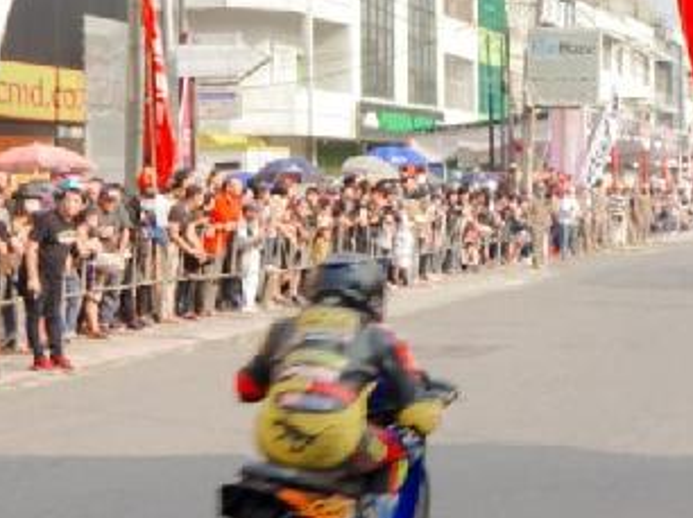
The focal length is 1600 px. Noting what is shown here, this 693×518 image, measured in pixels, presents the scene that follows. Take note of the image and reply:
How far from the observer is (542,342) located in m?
17.0

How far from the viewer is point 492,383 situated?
13555 mm

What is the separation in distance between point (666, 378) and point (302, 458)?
872 cm

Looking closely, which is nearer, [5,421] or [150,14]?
[5,421]

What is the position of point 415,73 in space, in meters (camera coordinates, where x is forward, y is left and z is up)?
(58.61, -2.53, 6.72)

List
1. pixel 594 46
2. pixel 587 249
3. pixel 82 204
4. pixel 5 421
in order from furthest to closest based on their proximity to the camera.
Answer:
pixel 594 46 → pixel 587 249 → pixel 82 204 → pixel 5 421

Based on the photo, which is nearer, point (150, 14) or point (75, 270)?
point (75, 270)

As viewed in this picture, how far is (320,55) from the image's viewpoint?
5147 centimetres

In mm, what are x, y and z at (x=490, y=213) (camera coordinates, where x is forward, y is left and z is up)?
(34882, -3132, 987)

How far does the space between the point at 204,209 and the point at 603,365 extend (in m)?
7.26

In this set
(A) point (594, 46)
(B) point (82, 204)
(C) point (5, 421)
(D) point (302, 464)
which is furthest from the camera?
(A) point (594, 46)

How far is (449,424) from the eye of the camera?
11156 millimetres

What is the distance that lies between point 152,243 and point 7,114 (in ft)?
46.8

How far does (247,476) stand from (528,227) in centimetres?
3228

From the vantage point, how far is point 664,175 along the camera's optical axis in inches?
2571

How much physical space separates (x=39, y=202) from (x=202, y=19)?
109ft

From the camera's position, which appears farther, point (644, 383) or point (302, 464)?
point (644, 383)

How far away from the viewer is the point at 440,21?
6158cm

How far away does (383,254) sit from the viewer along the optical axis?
87.5 ft

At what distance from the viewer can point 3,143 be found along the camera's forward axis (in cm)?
3318

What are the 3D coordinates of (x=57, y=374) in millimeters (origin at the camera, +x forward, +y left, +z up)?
(14681, 2599, -1049)

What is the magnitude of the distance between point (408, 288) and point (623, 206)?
21.1 meters

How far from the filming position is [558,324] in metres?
19.3
